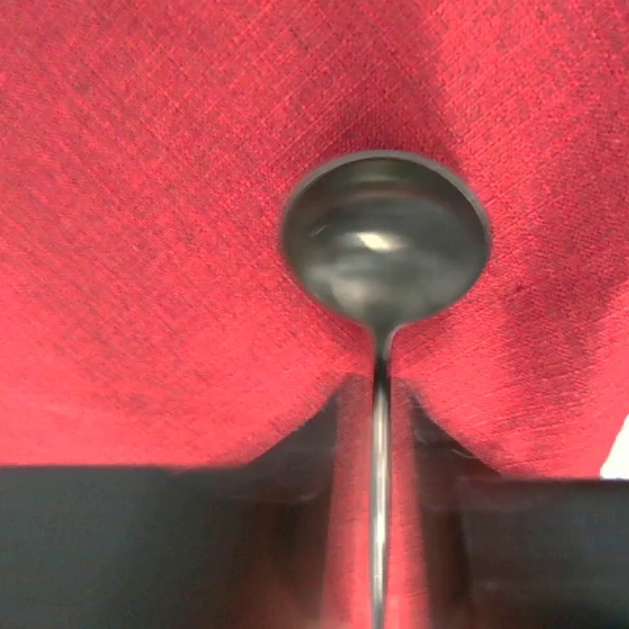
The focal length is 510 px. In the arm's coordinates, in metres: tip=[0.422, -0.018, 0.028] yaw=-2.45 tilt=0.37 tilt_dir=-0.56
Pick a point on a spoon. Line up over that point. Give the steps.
Spoon: pixel (385, 250)
Where the gripper would land: (377, 385)
Error right in the image: about 0.003 m
Error up in the image: about 0.046 m
Image right, in the arm's axes = (cos(yaw), sin(yaw)) = (cos(-2.45), sin(-2.45)) = (-0.770, -0.638)
Image up, in the arm's axes = (-sin(yaw), cos(yaw)) = (0.638, -0.770)
Move = error right * image right + error up * image up = 0.003 * (-0.770, -0.638) + 0.046 * (0.638, -0.770) = (0.027, -0.037) m
New position = tip + move = (0.422, -0.018) + (0.027, -0.037) = (0.449, -0.055) m
Distance to move = sqrt(0.027^2 + (-0.037)^2) = 0.046 m
Already lined up (within 0.02 m)? 0.046 >= 0.02, so no
